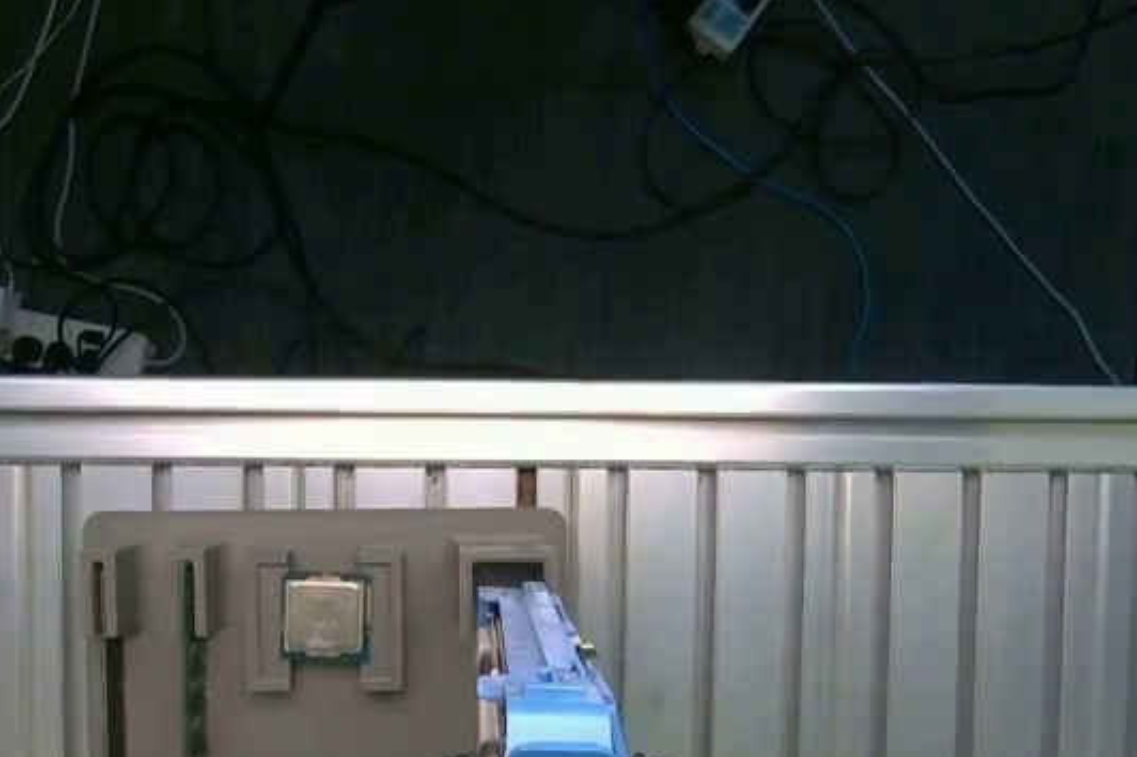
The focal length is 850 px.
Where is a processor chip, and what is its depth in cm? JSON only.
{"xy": [321, 604], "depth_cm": 34.9}
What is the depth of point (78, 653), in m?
0.367
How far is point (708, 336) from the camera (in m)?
1.180
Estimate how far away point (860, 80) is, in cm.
117.4
